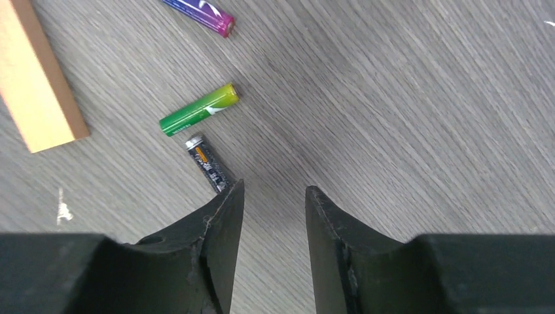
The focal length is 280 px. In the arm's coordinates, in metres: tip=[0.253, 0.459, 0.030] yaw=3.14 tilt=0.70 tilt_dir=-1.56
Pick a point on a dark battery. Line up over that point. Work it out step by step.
Dark battery: at (199, 150)
Where the gripper would land: (274, 183)
Gap right in the picture ≈ -0.040 m
Gap up in the picture ≈ 0.020 m
Picture right, in the arm's axes = (cos(yaw), sin(yaw)) = (cos(3.14), sin(3.14)) = (-1.000, 0.002)
Picture up, in the arm's axes = (-sin(yaw), cos(yaw)) = (-0.002, -1.000)
Move = gap right × picture right + gap up × picture up = -0.040 × (-1.000, 0.002) + 0.020 × (-0.002, -1.000) = (0.040, -0.020) m
Target = tip + move = (0.253, 0.459) + (0.040, -0.020) = (0.293, 0.439) m
Distance to move = √(0.040² + (-0.020)²) = 0.045 m
Lined up before moving (within 0.02 m)? 0.045 ≥ 0.02, so no
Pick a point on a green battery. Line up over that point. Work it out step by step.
Green battery: at (222, 97)
Where the gripper would land: (274, 183)
Gap right in the picture ≈ -0.025 m
Gap up in the picture ≈ 0.048 m
Picture right, in the arm's axes = (cos(yaw), sin(yaw)) = (cos(3.14), sin(3.14)) = (-1.000, 0.002)
Picture up, in the arm's axes = (-sin(yaw), cos(yaw)) = (-0.002, -1.000)
Move = gap right × picture right + gap up × picture up = -0.025 × (-1.000, 0.002) + 0.048 × (-0.002, -1.000) = (0.025, -0.048) m
Target = tip + move = (0.253, 0.459) + (0.025, -0.048) = (0.278, 0.411) m
Distance to move = √(0.025² + (-0.048)²) = 0.054 m
Lined up before moving (within 0.02 m)? 0.054 ≥ 0.02, so no
